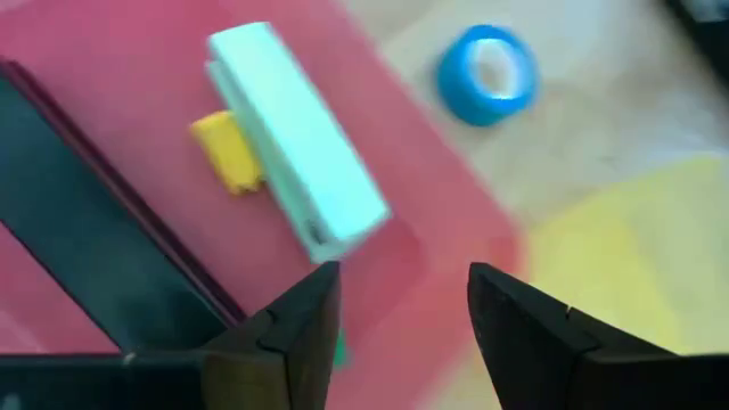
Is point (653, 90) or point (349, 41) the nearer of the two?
point (349, 41)

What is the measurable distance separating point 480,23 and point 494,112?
0.087 m

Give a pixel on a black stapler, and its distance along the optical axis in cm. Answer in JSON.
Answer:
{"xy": [103, 238], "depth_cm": 12.3}

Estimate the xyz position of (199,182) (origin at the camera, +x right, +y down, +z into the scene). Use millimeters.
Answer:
(-85, -13, 186)

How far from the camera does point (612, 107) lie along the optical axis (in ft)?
1.002

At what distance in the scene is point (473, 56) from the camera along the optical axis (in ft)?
0.761

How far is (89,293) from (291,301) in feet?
0.279

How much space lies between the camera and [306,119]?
0.160 metres

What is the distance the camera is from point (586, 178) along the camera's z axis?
0.281 metres

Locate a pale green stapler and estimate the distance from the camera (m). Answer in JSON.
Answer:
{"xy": [295, 148], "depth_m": 0.156}

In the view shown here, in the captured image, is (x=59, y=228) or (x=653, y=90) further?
(x=653, y=90)

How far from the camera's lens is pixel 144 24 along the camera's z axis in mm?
189

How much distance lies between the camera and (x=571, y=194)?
0.894 ft

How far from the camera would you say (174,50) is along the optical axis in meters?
0.192

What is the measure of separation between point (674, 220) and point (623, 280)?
81mm

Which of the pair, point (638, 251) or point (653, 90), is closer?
point (638, 251)

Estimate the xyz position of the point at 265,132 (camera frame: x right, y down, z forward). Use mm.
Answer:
(-44, -33, 162)

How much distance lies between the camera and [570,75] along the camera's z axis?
295 millimetres

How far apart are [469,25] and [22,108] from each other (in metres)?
0.259
